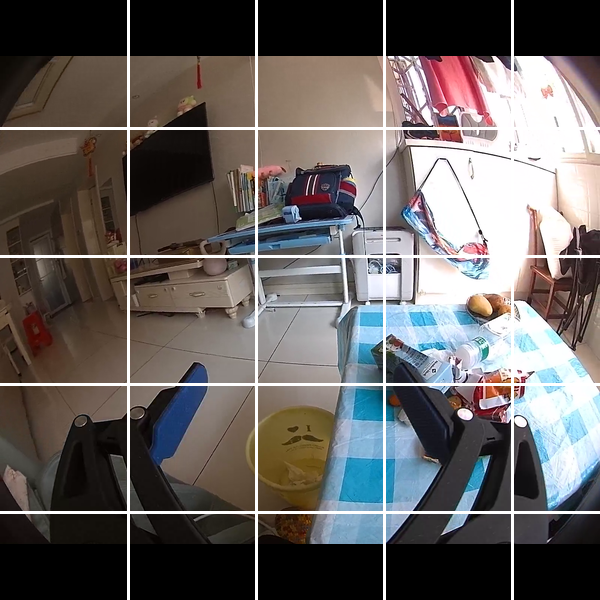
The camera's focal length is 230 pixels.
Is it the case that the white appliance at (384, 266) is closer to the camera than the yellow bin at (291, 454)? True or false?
False.
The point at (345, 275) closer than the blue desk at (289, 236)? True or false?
False.
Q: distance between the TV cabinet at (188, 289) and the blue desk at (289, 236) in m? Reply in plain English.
Roughly 0.88 m in a straight line.
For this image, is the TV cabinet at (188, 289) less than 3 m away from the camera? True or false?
True.
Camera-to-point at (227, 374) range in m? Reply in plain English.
I'd estimate 1.02 m.
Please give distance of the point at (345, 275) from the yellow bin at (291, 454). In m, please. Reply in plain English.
The distance is about 1.04 m.
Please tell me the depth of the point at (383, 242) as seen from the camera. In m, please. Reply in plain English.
1.21 m, roughly.
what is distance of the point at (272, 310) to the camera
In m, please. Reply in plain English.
That's 1.58 m.
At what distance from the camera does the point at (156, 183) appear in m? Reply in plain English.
It's roughly 1.60 m from the lens.
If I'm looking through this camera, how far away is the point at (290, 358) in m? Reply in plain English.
Estimated at 1.08 m.
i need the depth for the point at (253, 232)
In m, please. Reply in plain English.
Somewhere near 1.08 m.
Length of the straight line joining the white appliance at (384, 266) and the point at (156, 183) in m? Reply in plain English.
The distance is about 2.00 m.
